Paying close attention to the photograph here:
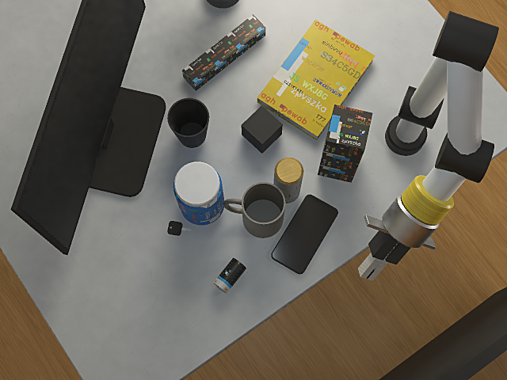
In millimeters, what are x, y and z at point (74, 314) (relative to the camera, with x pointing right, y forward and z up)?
(-338, 1479, -236)

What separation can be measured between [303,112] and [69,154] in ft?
1.62

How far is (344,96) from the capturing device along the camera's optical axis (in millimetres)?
1575

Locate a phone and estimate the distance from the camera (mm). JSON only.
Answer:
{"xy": [304, 233], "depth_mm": 1513}

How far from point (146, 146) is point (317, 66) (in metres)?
0.38

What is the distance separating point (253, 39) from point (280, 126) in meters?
0.21

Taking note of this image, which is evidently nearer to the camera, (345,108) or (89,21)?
(89,21)

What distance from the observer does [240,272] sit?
58.04 inches

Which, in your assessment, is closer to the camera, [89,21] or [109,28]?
[89,21]

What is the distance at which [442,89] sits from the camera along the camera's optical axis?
1180mm

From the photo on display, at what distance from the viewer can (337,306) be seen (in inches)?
92.85

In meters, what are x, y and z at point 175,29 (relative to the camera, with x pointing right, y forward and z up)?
(-0.164, 1.644, 0.337)

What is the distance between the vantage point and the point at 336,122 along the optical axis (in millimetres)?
1371

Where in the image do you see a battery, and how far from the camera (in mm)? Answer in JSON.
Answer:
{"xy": [230, 275], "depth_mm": 1466}

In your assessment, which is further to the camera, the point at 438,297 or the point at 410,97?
the point at 438,297

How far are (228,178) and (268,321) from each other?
2.960 feet

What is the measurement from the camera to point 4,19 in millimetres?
1652

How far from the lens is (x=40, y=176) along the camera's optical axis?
118.5cm

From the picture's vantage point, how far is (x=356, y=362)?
2312 millimetres
